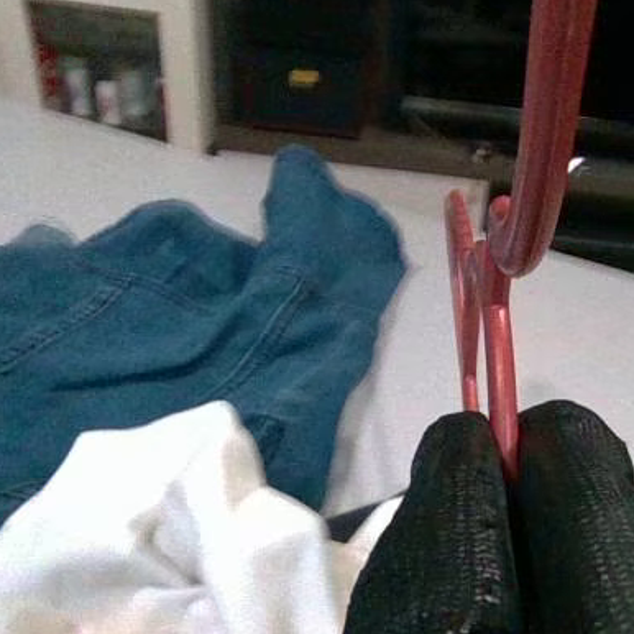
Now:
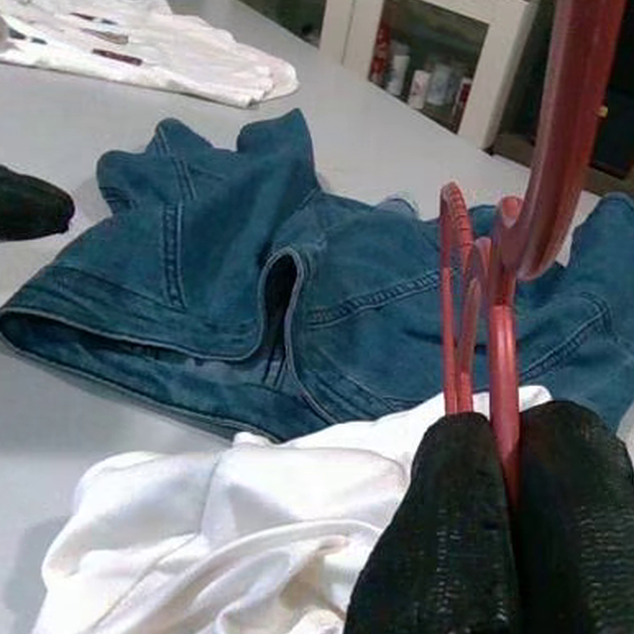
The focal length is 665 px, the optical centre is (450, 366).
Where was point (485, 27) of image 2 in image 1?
[153, 16]
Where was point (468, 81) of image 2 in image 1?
[161, 80]
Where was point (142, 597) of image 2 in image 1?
out of view
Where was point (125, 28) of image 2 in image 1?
out of view
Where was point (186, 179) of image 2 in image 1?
out of view
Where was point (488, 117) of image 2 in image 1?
[195, 113]
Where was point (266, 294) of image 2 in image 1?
out of view
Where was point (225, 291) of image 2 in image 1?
out of view
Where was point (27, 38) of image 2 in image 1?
out of view
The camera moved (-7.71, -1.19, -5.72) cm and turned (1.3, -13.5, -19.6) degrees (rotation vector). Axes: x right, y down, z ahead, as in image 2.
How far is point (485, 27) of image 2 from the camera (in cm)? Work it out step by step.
Same point in image 1: (153, 16)
Lens distortion: small
With the camera's turn undone = (153, 16) rotated by (-1.3, 13.5, 19.6) degrees = (445, 4)
Shift in x = 445 − 485 = -40 px
Pixels from centre = 445 − 450 = -5 px
Depth = (focal length × move right − pixels from centre × move ahead) / shift = (665 × (-7.71) − (-5) × (-5.72)) / (-40) = (-5127.15 − 28.6) / (-40) = -5155.75 / (-40) = 128.9 cm
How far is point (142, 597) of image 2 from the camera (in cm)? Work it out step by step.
Same point in image 1: out of view, so can't triangulate
Depth ≈ 18.6 cm
